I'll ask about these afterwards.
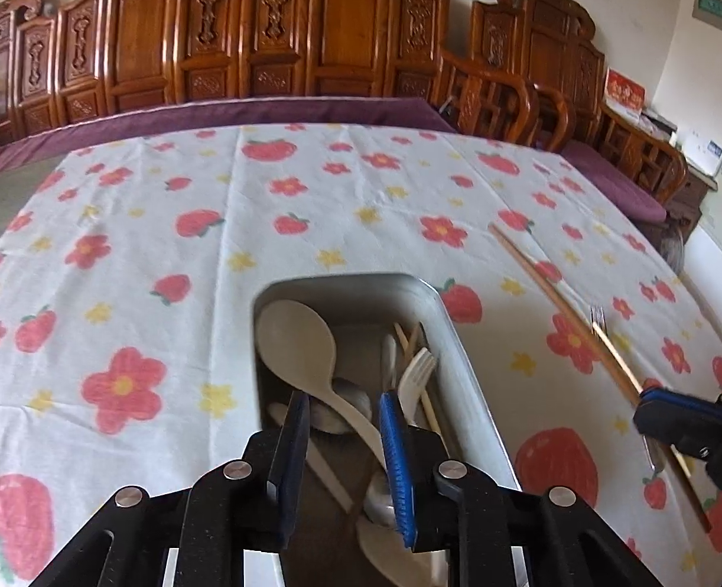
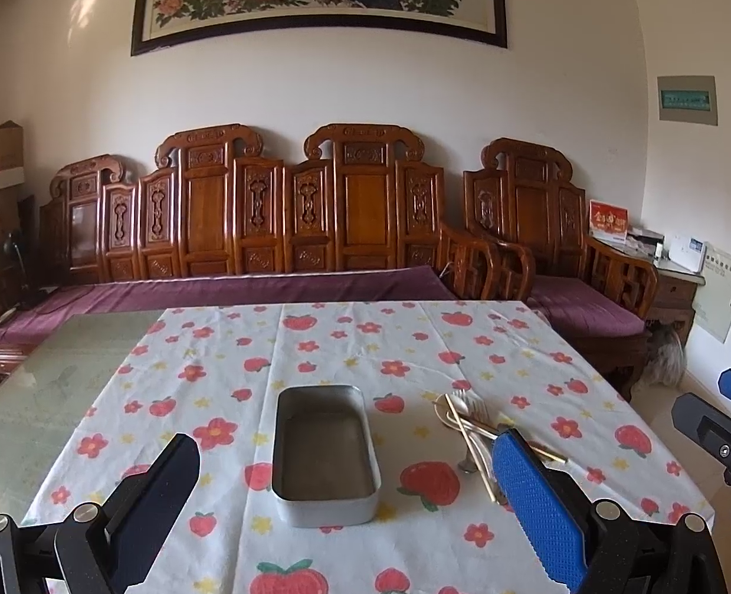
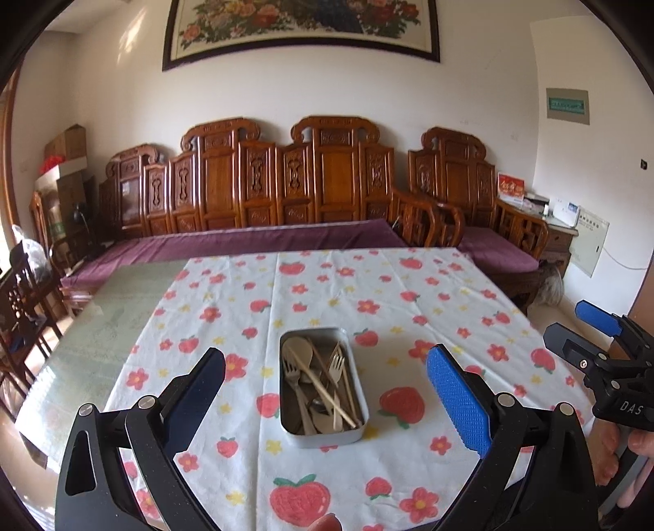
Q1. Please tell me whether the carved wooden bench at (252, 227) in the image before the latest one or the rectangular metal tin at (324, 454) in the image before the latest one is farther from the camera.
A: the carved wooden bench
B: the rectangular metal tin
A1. A

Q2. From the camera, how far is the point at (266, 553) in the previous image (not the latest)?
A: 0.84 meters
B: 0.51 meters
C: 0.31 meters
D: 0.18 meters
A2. C

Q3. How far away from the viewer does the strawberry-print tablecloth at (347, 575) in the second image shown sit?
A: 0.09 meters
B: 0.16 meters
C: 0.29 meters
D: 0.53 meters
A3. C

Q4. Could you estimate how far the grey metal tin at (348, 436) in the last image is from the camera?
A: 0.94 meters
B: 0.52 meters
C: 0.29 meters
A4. C

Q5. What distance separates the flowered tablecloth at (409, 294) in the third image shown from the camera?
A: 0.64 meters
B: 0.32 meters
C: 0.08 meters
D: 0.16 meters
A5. A

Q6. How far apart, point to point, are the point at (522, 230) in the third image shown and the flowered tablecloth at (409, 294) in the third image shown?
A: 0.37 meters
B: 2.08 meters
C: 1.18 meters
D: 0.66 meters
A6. C

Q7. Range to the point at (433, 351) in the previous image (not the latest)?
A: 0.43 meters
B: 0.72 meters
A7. B

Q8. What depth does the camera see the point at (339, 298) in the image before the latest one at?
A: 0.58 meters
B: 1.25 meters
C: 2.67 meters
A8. B

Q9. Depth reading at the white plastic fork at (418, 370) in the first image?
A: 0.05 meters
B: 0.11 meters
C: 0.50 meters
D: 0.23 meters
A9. D

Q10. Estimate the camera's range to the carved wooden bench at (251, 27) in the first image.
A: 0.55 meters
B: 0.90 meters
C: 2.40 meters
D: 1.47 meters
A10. B

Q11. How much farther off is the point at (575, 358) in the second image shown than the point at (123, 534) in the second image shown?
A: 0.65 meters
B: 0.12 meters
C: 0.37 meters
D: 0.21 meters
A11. A

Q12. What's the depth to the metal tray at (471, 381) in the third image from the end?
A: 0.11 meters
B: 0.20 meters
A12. B

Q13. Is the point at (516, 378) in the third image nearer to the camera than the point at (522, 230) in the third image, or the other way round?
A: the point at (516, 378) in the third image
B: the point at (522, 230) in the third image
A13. A

